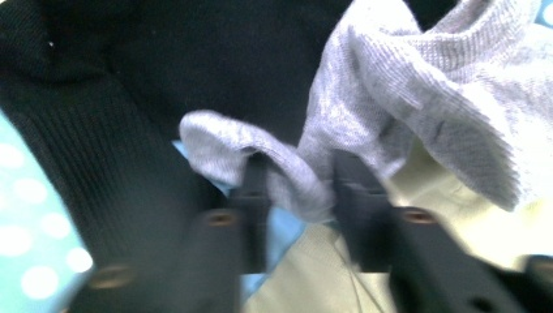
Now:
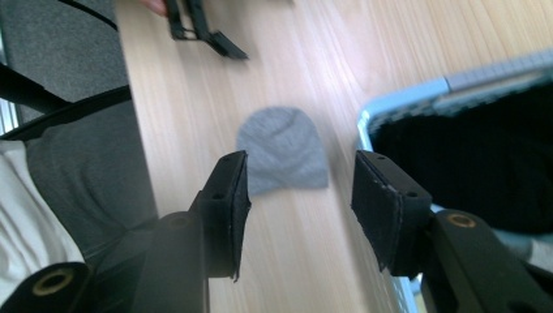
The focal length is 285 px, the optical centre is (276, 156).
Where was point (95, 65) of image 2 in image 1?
out of view
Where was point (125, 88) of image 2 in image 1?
out of view
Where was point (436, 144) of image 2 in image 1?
[177, 39]
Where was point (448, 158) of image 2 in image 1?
[208, 57]
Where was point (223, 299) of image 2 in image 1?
out of view
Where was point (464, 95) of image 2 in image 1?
out of view
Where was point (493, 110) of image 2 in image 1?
out of view
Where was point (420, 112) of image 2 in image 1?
out of view
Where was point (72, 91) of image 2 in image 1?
out of view
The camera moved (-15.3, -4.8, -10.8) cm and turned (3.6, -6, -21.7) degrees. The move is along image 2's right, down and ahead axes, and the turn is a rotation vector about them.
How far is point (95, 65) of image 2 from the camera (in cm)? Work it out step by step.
In image 1: out of view, so can't triangulate
Estimated depth ≈ 103.1 cm
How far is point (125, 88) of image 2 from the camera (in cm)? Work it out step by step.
In image 1: out of view, so can't triangulate
Estimated depth ≈ 49.1 cm
